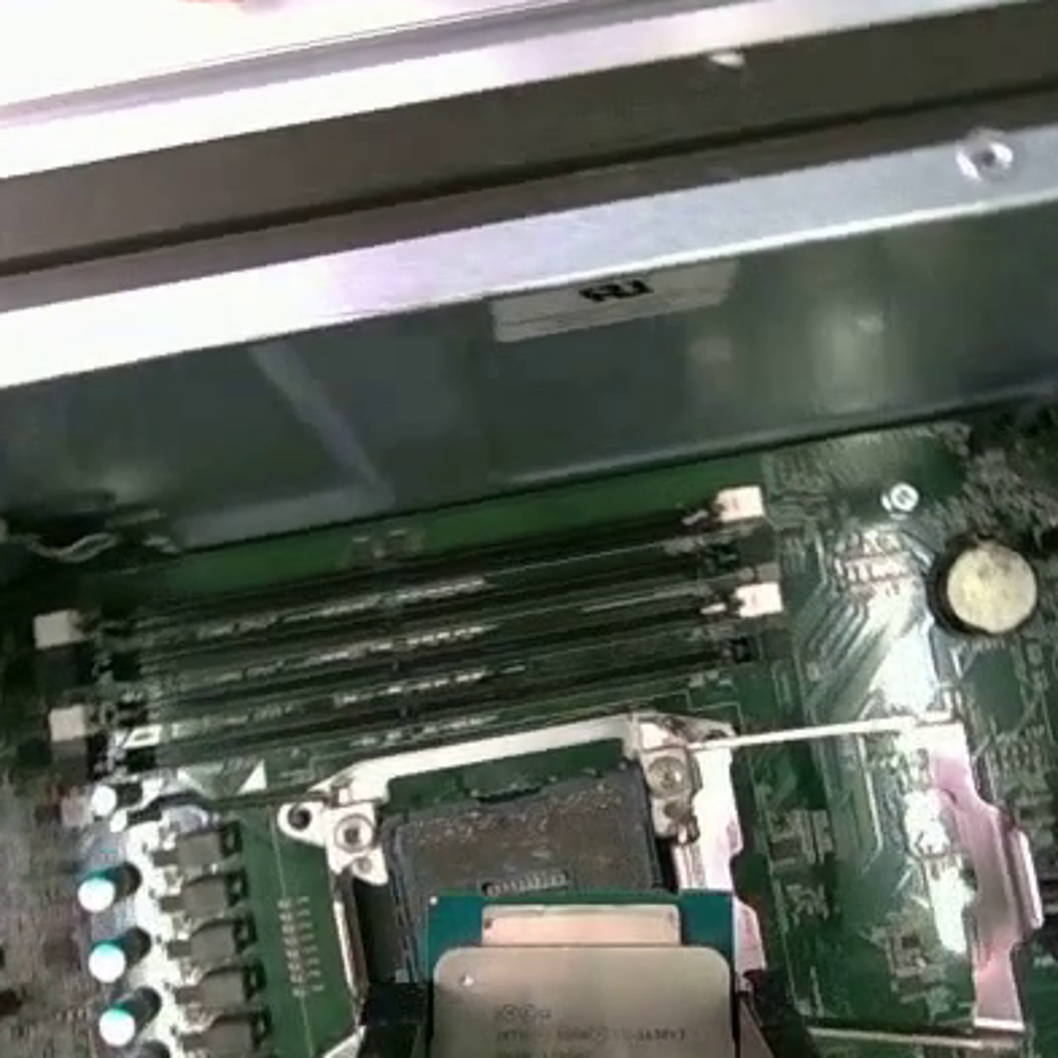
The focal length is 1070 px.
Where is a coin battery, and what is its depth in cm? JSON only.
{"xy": [981, 585], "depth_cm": 23.5}
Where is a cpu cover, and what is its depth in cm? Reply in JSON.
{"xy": [970, 873], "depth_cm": 23.7}
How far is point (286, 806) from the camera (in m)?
0.238
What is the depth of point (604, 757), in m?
0.237
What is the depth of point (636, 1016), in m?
0.149
